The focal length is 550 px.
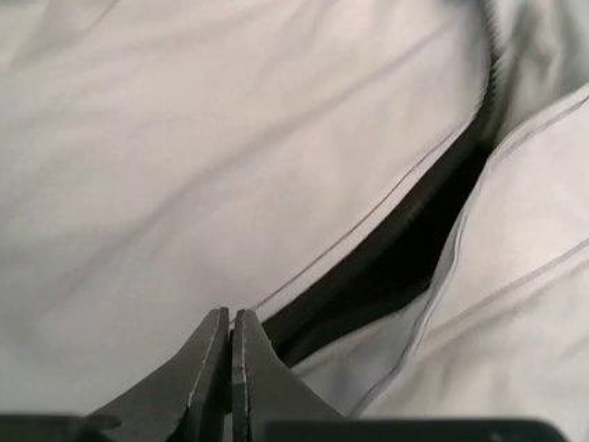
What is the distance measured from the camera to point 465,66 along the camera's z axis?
0.31m

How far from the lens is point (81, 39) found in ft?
0.95

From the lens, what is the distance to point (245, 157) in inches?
11.10

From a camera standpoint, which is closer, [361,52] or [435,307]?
[435,307]

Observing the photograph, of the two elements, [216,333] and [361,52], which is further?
[361,52]

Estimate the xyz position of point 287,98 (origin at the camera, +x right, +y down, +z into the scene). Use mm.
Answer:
(-4, -63, 288)

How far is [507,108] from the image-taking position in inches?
12.12

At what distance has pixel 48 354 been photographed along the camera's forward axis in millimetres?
258

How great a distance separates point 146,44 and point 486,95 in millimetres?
182

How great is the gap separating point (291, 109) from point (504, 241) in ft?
0.40

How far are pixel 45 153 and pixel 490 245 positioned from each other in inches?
8.99

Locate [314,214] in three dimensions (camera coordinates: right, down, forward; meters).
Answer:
(0.009, -0.003, 0.273)

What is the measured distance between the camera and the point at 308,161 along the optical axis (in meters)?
0.28

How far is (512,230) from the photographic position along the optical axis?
0.25m

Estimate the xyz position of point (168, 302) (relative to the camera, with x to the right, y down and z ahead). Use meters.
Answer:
(-0.061, 0.039, 0.259)

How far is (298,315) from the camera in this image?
259mm

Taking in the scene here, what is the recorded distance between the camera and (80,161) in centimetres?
28.8

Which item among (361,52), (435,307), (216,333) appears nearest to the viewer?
(216,333)

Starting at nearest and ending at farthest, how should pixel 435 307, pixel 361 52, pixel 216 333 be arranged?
pixel 216 333, pixel 435 307, pixel 361 52

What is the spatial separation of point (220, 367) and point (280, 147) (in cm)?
18.8

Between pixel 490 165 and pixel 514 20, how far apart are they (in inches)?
3.75

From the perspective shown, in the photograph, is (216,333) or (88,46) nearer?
(216,333)

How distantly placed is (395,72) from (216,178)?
109 millimetres
